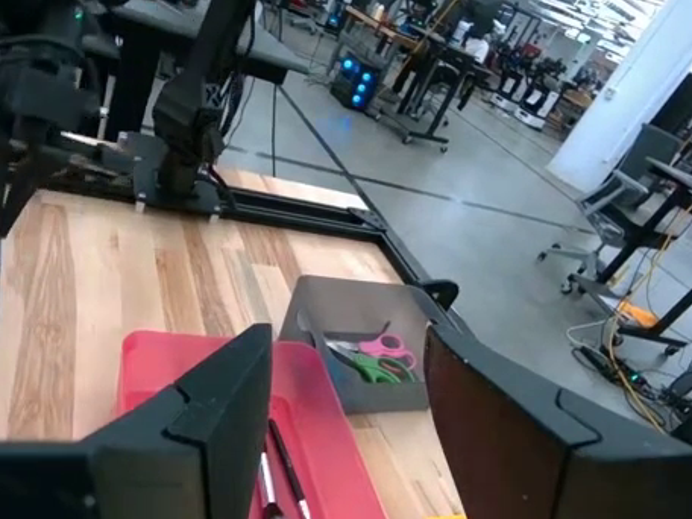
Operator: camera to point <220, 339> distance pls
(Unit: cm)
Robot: Approximately 43.6 centimetres.
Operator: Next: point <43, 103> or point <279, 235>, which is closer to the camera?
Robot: Point <43, 103>.
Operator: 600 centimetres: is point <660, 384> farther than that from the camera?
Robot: No.
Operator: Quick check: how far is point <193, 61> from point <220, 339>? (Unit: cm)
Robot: Approximately 37.9 centimetres.
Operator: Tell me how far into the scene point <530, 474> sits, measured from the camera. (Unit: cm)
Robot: Approximately 6.7 centimetres.
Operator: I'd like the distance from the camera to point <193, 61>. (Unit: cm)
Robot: Approximately 61.5 centimetres.
